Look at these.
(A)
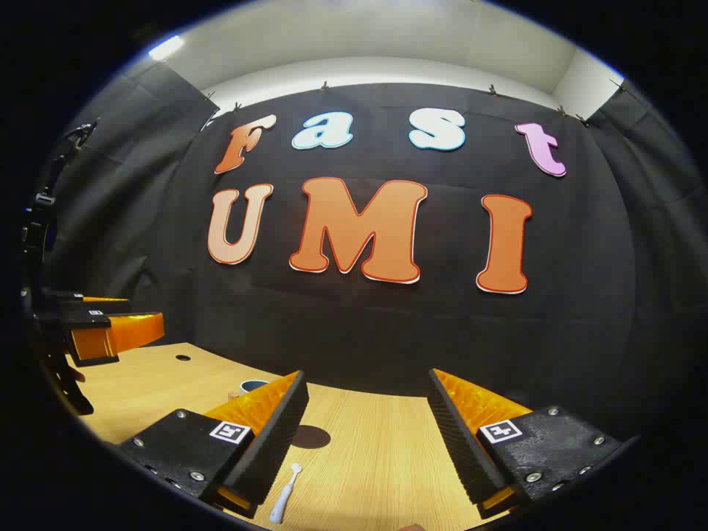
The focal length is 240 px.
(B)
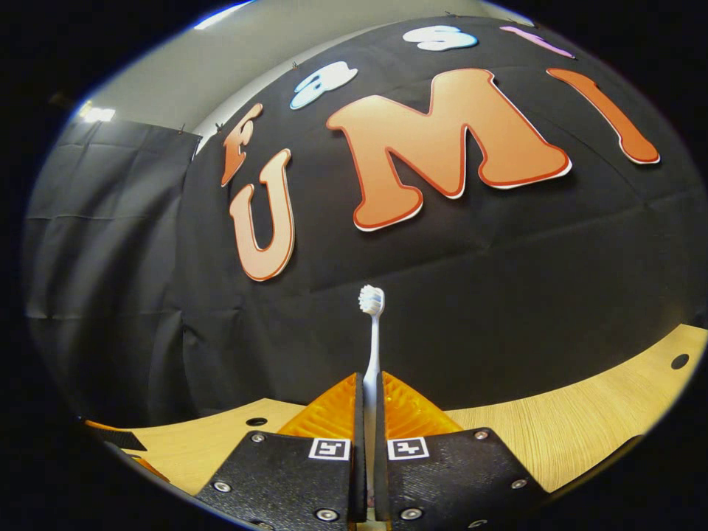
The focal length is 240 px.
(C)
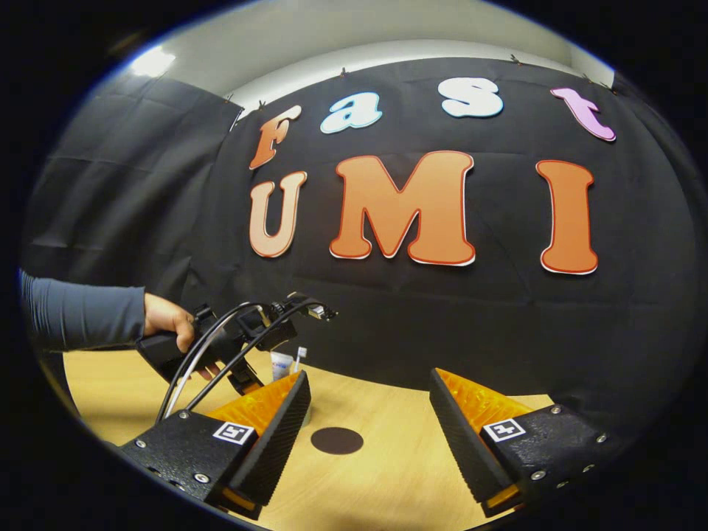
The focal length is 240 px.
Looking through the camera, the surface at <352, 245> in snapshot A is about 0.608 m away.
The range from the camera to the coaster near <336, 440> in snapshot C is 0.309 m.
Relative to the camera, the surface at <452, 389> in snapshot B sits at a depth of 0.310 m.
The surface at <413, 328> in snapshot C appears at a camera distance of 0.518 m.
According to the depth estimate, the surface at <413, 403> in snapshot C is 0.452 m from the camera.
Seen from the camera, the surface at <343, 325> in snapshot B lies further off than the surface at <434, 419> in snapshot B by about 0.331 m.
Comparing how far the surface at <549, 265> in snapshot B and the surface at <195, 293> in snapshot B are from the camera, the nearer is the surface at <549, 265> in snapshot B.
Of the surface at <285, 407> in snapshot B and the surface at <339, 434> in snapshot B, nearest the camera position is the surface at <339, 434> in snapshot B.
